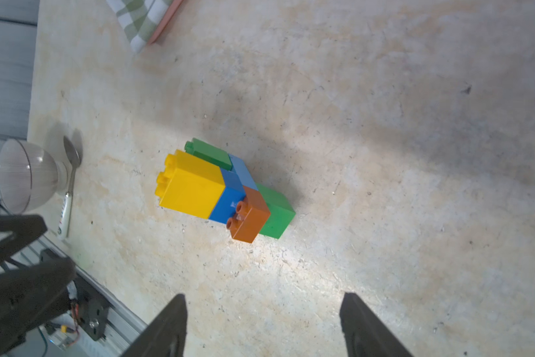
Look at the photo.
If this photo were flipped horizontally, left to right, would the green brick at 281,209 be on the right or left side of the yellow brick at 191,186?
left

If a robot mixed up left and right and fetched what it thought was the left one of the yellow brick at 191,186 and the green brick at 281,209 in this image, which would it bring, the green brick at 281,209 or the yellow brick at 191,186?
the green brick

